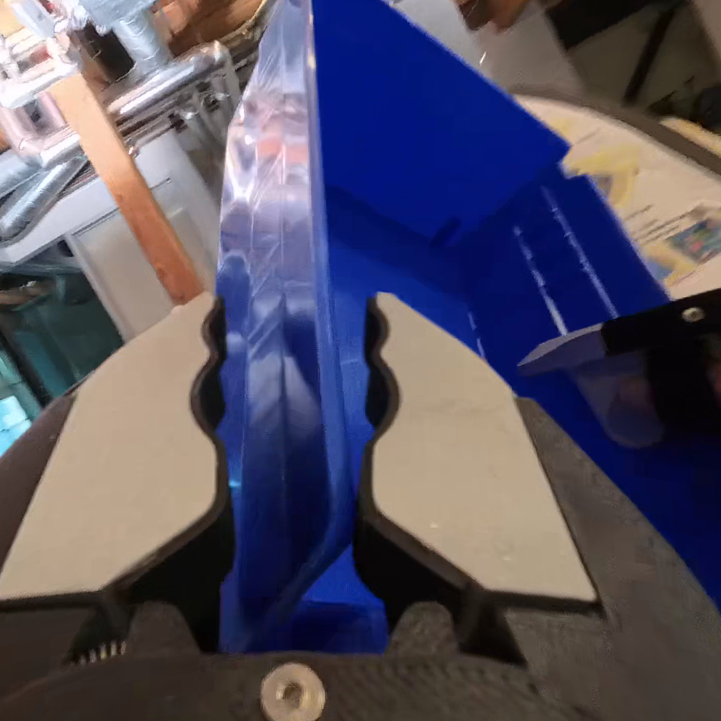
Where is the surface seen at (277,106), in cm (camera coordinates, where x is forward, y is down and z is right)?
(18.2, -9.4, -3.2)

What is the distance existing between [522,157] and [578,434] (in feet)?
0.605

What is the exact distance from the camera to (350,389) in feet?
0.755

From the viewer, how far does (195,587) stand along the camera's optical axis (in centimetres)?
7.1

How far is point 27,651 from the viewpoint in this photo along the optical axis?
0.053 meters

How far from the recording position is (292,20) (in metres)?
0.199

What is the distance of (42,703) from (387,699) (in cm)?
3.3

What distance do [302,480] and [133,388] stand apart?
0.039 metres

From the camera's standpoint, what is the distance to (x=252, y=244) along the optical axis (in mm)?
166

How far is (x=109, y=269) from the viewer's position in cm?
388.4

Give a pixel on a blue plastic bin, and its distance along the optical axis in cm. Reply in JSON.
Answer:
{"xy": [399, 142], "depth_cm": 32.4}

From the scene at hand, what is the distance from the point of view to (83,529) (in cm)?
6.5

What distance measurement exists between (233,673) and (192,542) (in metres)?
0.020

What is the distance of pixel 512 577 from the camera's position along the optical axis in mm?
67

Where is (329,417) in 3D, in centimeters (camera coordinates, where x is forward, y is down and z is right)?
(10.4, 1.1, -0.7)
